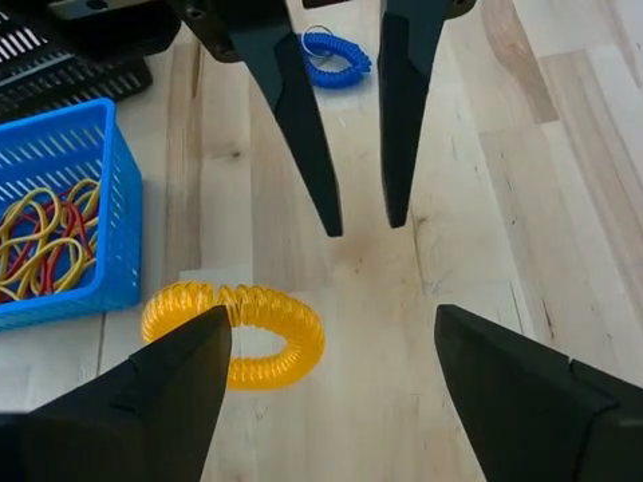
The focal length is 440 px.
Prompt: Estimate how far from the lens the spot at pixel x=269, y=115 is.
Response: Estimated at 27.9 cm.

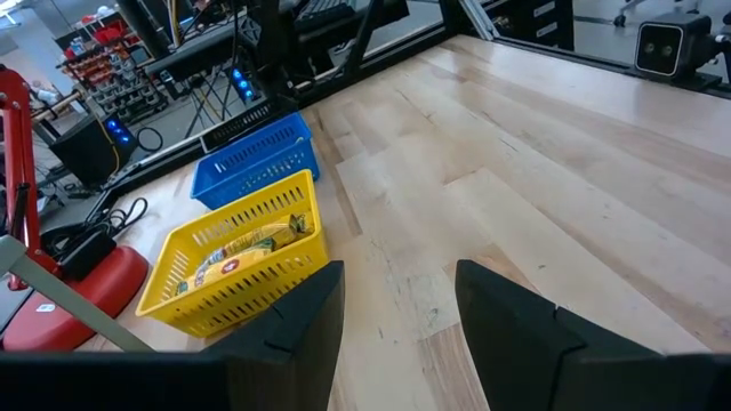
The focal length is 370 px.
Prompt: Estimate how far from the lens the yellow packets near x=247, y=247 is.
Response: Estimated at 31.7 cm.

